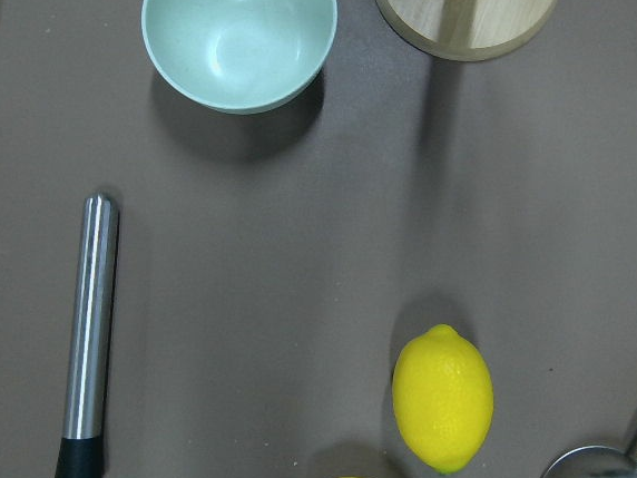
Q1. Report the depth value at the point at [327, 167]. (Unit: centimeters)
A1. Along the camera's viewing axis, the point at [327, 167] is 39.3 cm out.

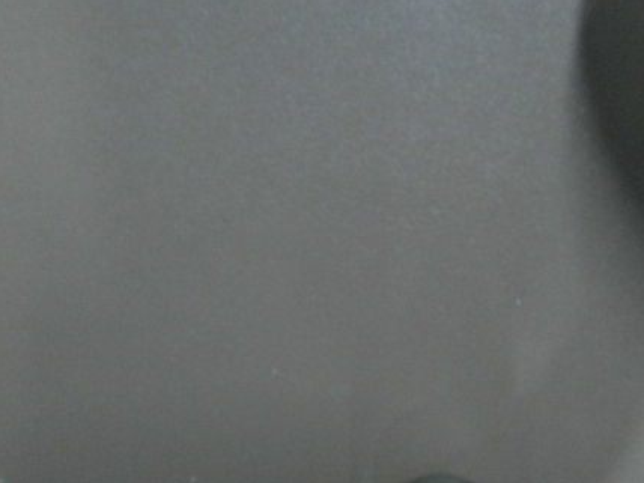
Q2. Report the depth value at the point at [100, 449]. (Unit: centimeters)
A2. Along the camera's viewing axis, the point at [100, 449] is 15.2 cm out.

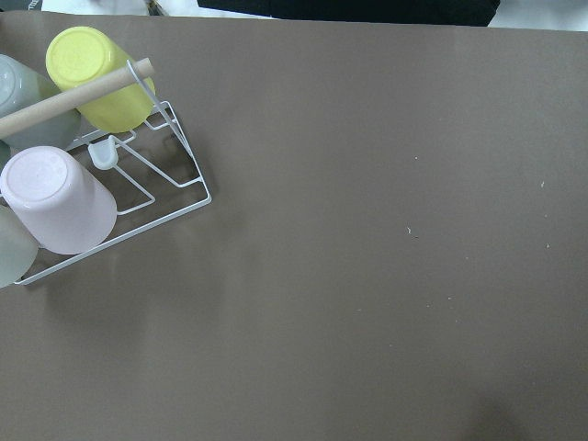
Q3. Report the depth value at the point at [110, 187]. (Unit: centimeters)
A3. Along the camera's viewing axis, the point at [110, 187] is 48.8 cm out.

